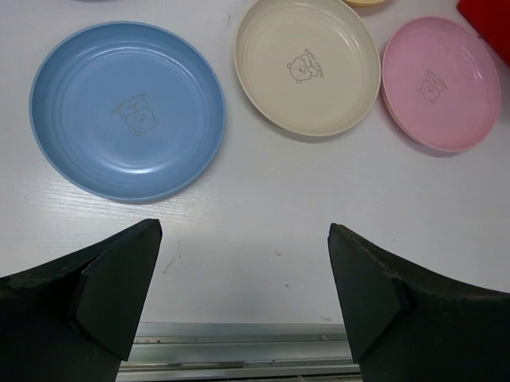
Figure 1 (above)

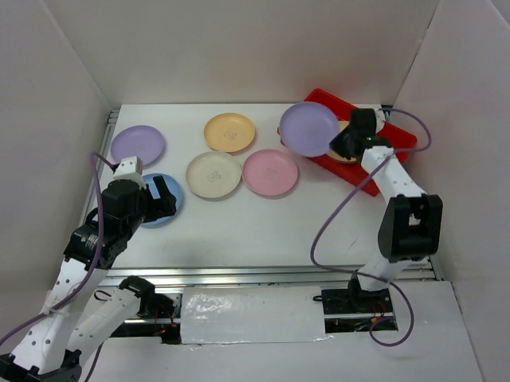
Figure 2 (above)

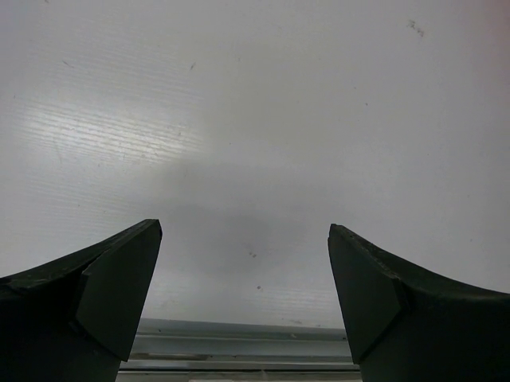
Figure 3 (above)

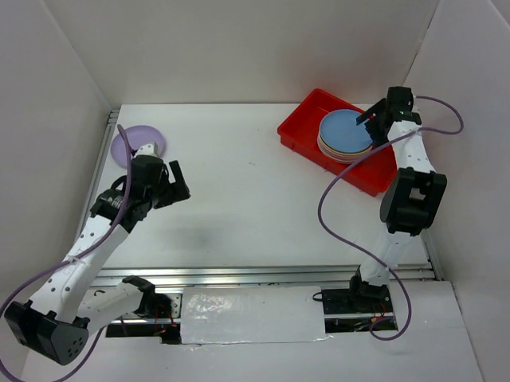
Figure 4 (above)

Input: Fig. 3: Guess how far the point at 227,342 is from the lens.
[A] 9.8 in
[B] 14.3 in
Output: B
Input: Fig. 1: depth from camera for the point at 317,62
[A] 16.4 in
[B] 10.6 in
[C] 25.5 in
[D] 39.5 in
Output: A
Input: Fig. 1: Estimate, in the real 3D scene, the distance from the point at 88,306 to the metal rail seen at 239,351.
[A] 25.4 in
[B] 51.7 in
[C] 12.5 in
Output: C
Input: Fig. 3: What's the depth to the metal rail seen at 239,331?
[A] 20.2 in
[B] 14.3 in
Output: B
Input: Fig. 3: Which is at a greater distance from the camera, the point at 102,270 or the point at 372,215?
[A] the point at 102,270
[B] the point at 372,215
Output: B
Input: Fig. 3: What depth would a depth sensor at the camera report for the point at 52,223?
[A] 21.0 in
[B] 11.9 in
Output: B
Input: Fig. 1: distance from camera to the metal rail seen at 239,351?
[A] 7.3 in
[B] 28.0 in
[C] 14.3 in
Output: C
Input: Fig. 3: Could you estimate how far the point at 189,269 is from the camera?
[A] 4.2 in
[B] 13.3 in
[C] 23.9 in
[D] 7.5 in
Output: B
